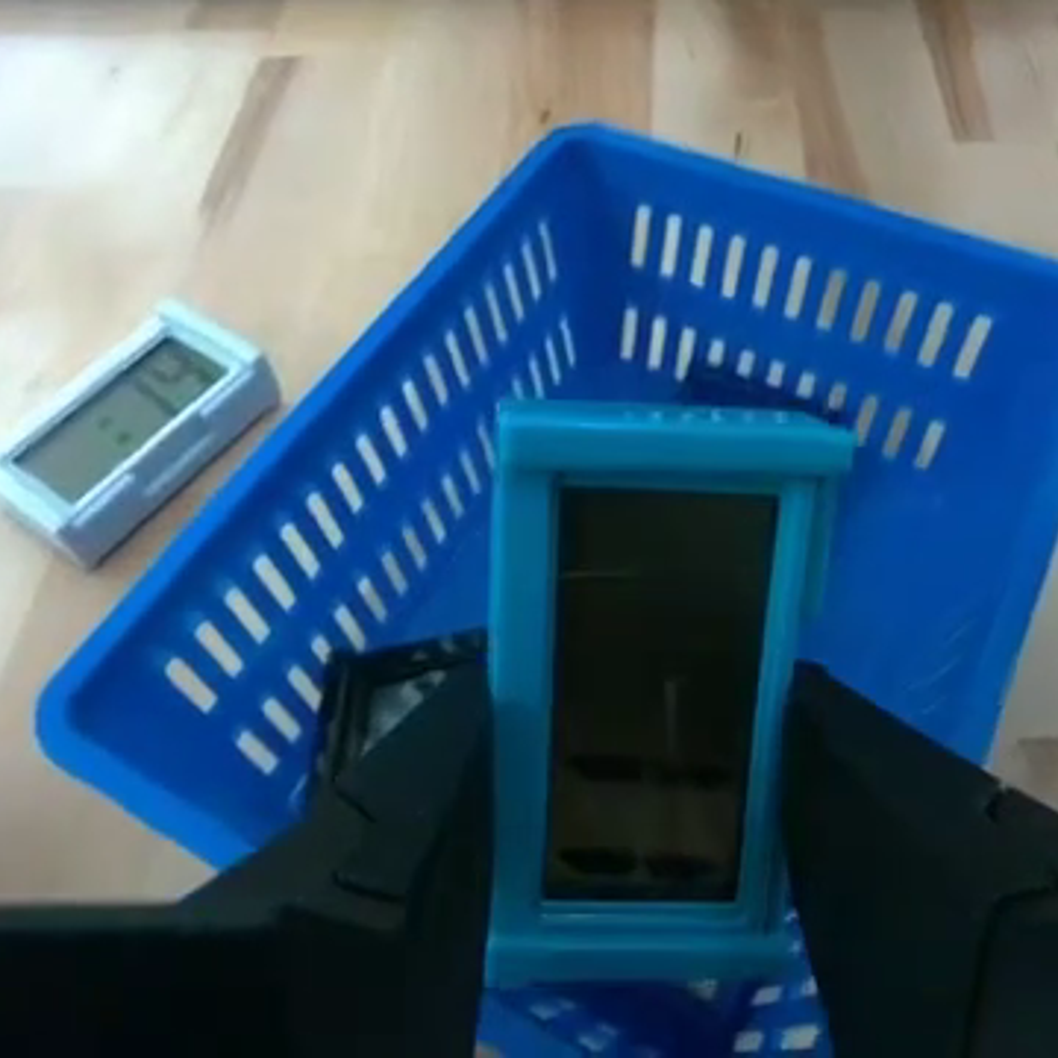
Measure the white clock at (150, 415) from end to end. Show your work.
Real size ≈ 6.3 cm
Edge pixels: (23, 524), (240, 339)
Size in the image = √((240 − 23)² + (524 − 339)²) = 285 px
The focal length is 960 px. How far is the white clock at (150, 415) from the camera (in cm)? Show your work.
Depth = focal length × real size ÷ size in the image = 960 × 6.3 ÷ 285 = 21.2 cm
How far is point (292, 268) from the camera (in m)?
0.260
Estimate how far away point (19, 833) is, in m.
0.177
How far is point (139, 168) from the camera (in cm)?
28.6
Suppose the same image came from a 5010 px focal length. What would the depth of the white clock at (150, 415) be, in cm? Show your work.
Depth = focal length × real size ÷ size in the image = 5010 × 6.3 ÷ 285 = 110.7 cm
